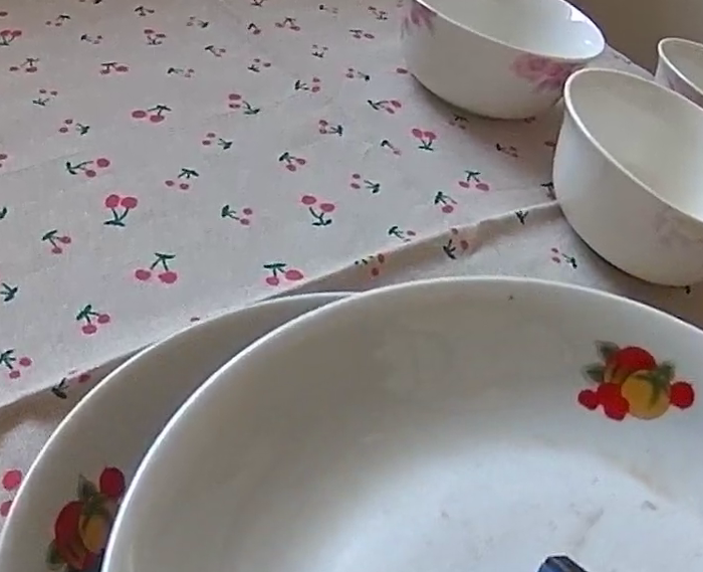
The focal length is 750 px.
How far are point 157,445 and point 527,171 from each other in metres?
0.258

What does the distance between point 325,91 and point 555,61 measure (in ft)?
0.362

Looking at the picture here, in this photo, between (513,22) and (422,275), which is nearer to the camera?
(422,275)

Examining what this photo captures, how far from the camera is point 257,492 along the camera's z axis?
0.154 m

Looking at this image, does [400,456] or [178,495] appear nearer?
[178,495]

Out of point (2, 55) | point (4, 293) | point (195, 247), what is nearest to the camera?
point (4, 293)

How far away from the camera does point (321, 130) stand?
1.091 feet

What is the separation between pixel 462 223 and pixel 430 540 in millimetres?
167

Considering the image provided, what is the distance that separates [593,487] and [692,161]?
0.219 metres

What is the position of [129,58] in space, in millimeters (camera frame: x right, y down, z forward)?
(-107, -114, 345)

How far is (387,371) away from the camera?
0.176 metres

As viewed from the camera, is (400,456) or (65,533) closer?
(65,533)

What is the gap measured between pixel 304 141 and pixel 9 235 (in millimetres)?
134

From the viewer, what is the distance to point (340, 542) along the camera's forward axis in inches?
6.17

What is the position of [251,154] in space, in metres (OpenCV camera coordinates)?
(-0.041, -0.055, 0.309)

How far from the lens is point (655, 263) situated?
0.288 meters

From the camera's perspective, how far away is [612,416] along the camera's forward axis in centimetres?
18.7

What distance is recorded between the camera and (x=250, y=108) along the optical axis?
1.092ft

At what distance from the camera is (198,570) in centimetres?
13.7

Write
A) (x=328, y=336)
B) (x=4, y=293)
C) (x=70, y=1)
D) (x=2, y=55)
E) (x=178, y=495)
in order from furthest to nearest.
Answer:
(x=70, y=1) > (x=2, y=55) > (x=4, y=293) > (x=328, y=336) > (x=178, y=495)

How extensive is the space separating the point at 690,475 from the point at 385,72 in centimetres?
27.3

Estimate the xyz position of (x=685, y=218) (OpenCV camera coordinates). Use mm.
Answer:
(123, -28, 258)

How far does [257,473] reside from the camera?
0.507 feet
